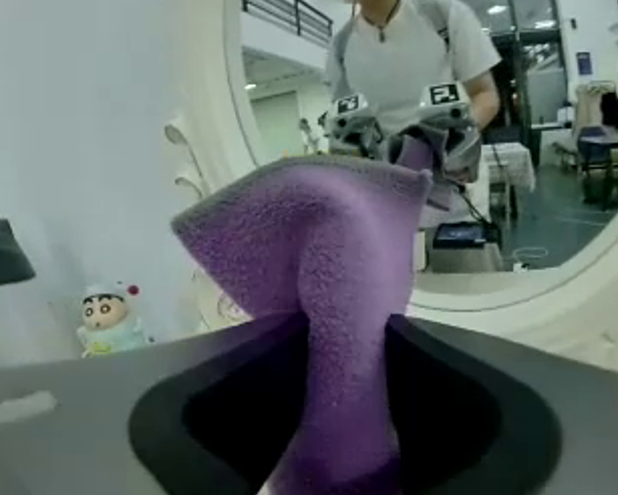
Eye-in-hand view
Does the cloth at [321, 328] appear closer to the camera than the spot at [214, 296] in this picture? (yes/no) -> Yes
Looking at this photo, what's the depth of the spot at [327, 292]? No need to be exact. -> 10 centimetres
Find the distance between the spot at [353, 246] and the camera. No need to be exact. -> 10 centimetres
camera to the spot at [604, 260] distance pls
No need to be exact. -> 21 centimetres
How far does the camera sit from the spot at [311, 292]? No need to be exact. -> 10 centimetres
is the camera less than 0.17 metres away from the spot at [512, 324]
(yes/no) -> No
